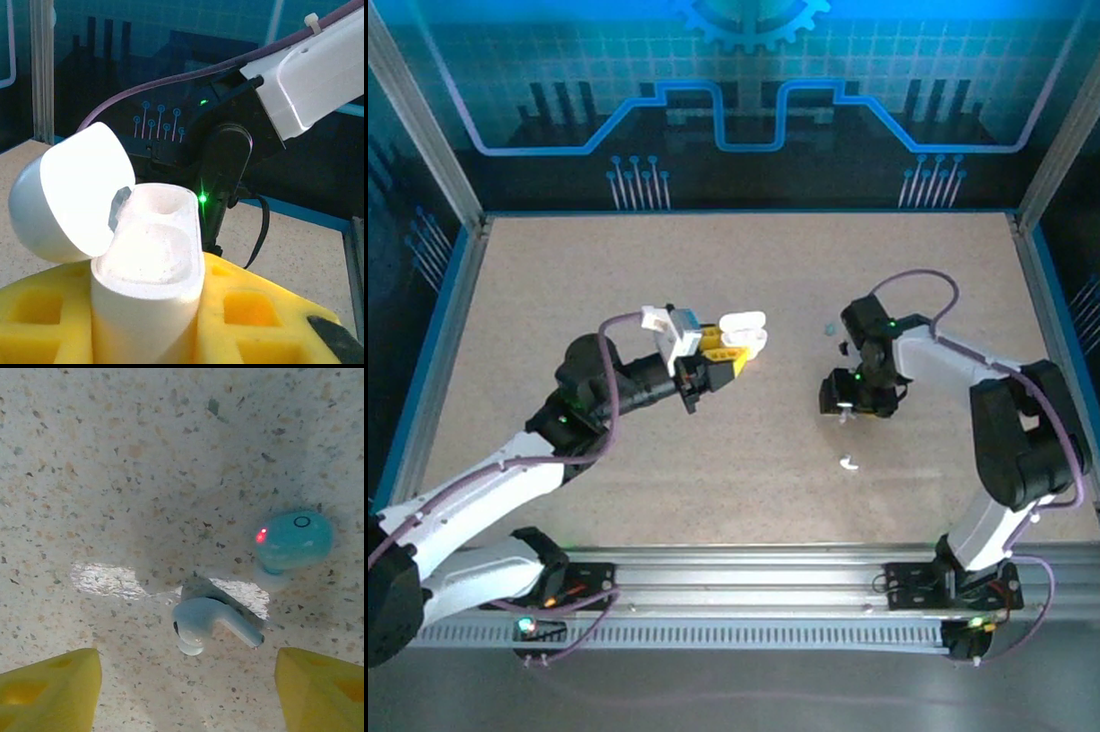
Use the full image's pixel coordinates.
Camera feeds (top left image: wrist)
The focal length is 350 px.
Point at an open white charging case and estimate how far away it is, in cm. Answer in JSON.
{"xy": [149, 256], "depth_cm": 6.9}
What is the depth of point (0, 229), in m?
0.55
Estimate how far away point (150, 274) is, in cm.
6.6
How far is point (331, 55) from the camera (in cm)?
23.7
